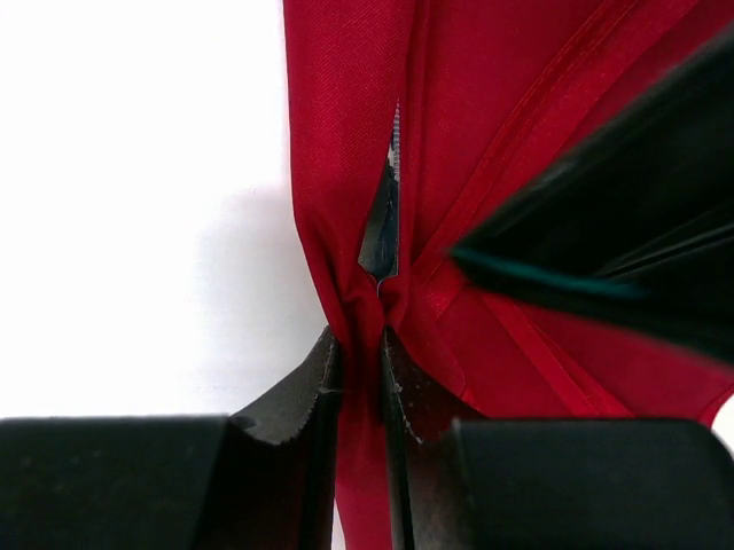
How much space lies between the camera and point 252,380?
15.1 centimetres

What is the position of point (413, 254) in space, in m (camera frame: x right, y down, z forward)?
(0.016, -0.007, 0.149)

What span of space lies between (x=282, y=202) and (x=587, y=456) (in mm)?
118

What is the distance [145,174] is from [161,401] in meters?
0.072

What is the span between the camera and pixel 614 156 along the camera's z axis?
0.078 metres

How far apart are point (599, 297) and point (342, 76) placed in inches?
3.35

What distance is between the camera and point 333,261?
0.136 metres

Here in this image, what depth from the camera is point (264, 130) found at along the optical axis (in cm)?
12.7

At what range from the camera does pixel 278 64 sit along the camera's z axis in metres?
0.123

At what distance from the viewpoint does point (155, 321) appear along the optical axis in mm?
136

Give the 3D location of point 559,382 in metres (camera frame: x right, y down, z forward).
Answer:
(0.082, 0.045, 0.189)

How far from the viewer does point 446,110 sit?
5.39 inches

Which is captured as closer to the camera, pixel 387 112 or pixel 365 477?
pixel 387 112

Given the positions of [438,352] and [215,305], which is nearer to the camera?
[215,305]

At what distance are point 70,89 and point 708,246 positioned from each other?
0.143m

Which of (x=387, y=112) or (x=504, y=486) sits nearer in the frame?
(x=504, y=486)

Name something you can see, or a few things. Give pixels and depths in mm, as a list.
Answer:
- napkin (344, 115): 124 mm

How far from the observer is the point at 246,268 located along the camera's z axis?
0.139 m
